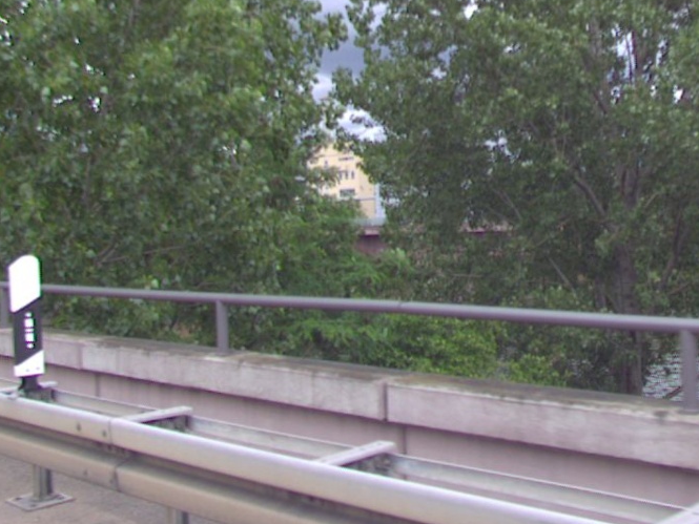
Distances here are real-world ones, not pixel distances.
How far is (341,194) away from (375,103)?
5863 mm

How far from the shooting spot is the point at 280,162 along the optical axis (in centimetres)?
1830

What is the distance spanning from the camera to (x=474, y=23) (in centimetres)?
2159

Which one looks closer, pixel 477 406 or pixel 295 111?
pixel 295 111

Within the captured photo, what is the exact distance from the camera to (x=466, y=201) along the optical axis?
26.9 m

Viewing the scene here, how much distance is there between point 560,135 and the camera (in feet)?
80.5

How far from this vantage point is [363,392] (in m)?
23.6

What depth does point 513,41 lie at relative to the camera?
22194 millimetres

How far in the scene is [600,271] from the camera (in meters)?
27.2

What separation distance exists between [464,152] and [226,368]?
986 centimetres

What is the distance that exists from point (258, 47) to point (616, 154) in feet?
49.1

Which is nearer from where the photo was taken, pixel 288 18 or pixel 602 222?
pixel 288 18

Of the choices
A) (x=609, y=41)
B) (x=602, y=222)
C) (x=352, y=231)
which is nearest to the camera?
(x=352, y=231)

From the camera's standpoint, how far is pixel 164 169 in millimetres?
12972

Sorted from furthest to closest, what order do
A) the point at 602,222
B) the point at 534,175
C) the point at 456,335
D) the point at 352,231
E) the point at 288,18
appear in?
the point at 534,175 > the point at 602,222 > the point at 456,335 > the point at 352,231 > the point at 288,18

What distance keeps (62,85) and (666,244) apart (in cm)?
1529

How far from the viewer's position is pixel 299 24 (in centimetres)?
1713

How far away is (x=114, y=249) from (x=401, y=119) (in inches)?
512

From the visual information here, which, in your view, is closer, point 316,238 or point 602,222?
point 316,238

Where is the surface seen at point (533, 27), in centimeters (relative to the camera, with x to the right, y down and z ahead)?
(374, -461, 2079)

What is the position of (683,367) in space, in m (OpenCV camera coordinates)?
(8.54, 2.60, 26.12)

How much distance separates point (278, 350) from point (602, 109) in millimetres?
12615

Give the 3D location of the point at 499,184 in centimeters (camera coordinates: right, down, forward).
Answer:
(370, -185, 2533)
